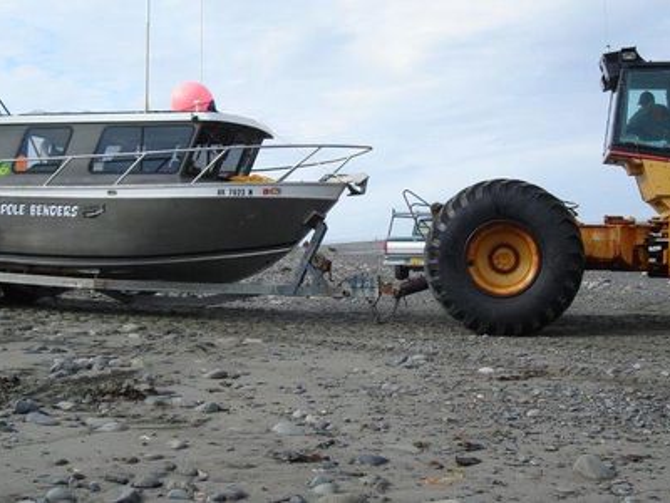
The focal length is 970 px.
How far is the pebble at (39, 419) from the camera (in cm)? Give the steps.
Opposite edges: (25, 415), (58, 423)
Actual size ≈ 19.6 cm
Apparent size = √((58 − 25)² + (423 − 415)²) = 34 px
Depth = focal length × actual size ÷ apparent size = 970 × 19.6 ÷ 34 = 559.2 cm
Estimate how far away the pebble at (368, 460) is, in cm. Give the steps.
Opposite edges: (352, 460), (389, 460)
Actual size ≈ 17.7 cm
Apparent size = 389 − 352 = 37 px
Depth = focal length × actual size ÷ apparent size = 970 × 17.7 ÷ 37 = 464.0 cm
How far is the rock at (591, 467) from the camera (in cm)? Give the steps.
Opposite edges: (576, 459), (613, 478)
Actual size ≈ 19.5 cm
Apparent size = √((613 − 576)² + (478 − 459)²) = 42 px
Depth = focal length × actual size ÷ apparent size = 970 × 19.5 ÷ 42 = 450.4 cm
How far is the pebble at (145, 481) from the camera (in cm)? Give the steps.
Opposite edges: (131, 484), (162, 481)
Actual size ≈ 13.8 cm
Apparent size = √((162 − 131)² + (484 − 481)²) = 31 px
Depth = focal length × actual size ÷ apparent size = 970 × 13.8 ÷ 31 = 431.8 cm
